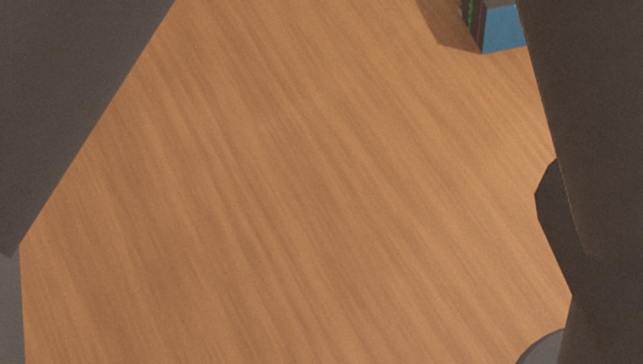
Estimate depth: the surface at (27, 132). Answer: 0.219m
How far away does the surface at (387, 205) sit from the point where this was shot? Answer: 0.685m
Between the surface at (567, 102) and the surface at (434, 225), how far is it? Answer: 0.307m
Which sits closer to the camera, the surface at (387, 50) or the surface at (113, 1), in this frame? Answer: the surface at (113, 1)
So how far away from us is the surface at (500, 328) in this picture? Answer: 0.624m
Which object has the greater depth, the surface at (434, 225) or the surface at (567, 102)? Answer: the surface at (434, 225)
What is the true 3D distance from the surface at (387, 205) to the surface at (27, 132)? Answer: 0.475m
Determine the distance from the surface at (113, 1) to the surface at (500, 328). Answer: 0.443m
